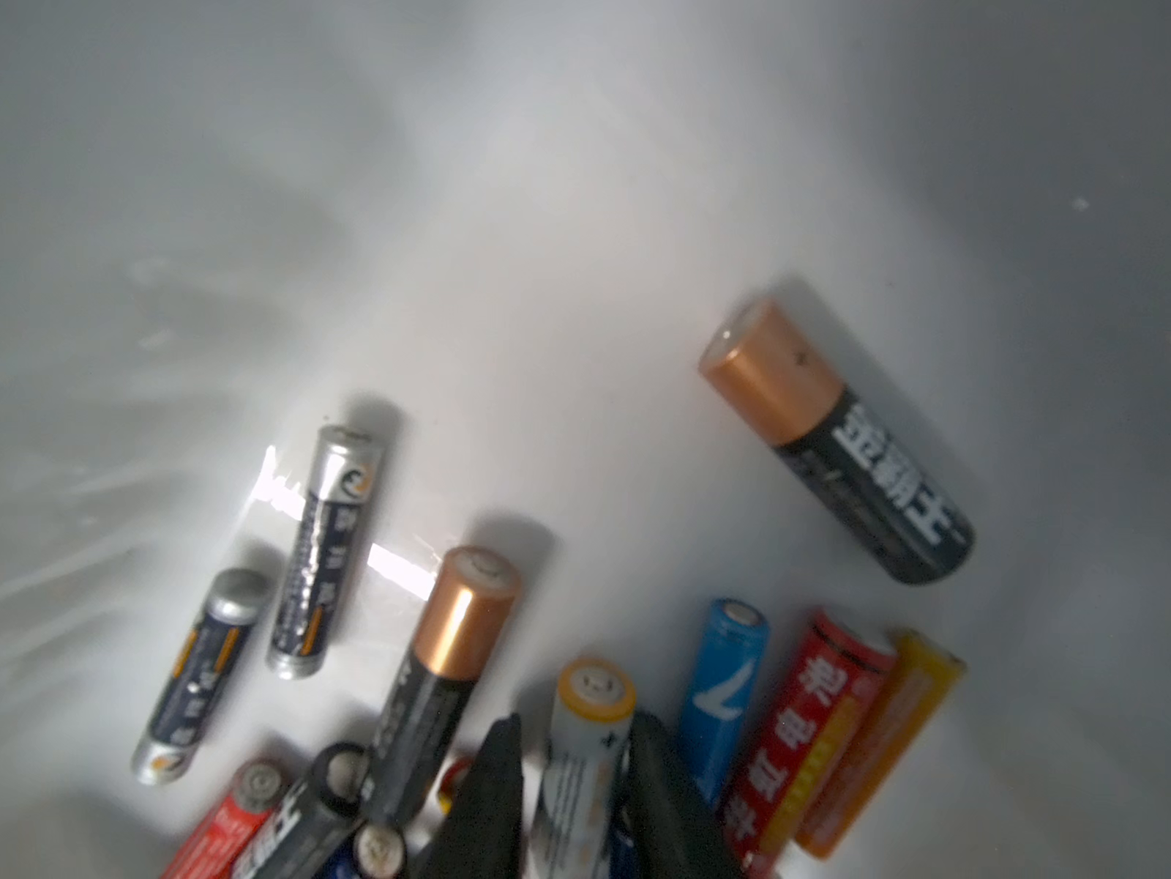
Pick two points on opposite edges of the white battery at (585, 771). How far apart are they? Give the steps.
Actual span ≈ 1.3 cm
Opposite edges: (545, 765), (618, 777)
Span in pixels = √((618 − 545)² + (777 − 765)²) = 74 px
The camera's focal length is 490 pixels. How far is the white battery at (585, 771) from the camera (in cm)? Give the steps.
Depth = focal length × actual span / span in pixels = 490 × 1.3 / 74 = 8.6 cm
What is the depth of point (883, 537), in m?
0.075
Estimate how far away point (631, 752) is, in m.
0.087
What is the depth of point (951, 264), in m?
0.077
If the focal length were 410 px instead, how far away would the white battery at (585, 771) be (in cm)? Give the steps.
Depth = focal length × actual span / span in pixels = 410 × 1.3 / 74 = 7.2 cm
